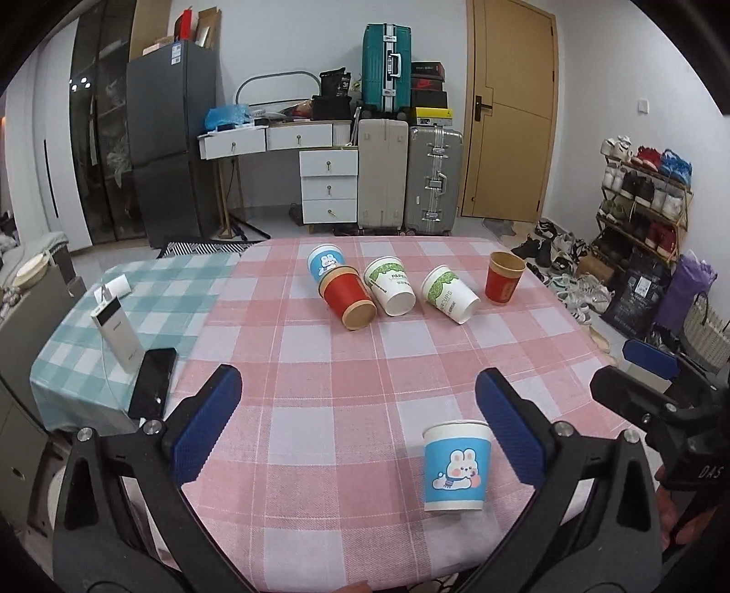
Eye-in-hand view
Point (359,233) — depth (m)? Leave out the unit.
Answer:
1.82
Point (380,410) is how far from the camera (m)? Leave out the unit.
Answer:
0.31
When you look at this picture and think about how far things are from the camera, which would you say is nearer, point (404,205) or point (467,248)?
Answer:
point (467,248)
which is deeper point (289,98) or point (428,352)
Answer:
point (289,98)
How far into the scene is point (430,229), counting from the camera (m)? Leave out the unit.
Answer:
1.78
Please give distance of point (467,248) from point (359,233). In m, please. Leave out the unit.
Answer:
1.19
